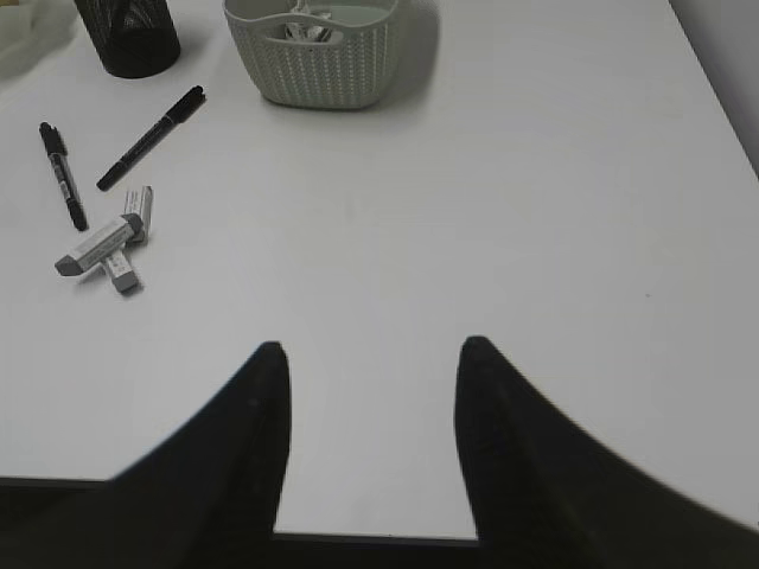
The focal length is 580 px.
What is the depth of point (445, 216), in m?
0.453
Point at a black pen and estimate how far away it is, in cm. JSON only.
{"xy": [193, 100], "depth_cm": 54.2}
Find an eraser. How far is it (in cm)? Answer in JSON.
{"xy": [116, 266], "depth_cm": 41.9}
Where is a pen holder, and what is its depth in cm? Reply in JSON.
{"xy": [133, 32], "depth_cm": 54.4}
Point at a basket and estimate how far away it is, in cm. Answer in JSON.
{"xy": [346, 71], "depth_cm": 48.9}
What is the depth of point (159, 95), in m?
0.556
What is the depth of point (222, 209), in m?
0.465
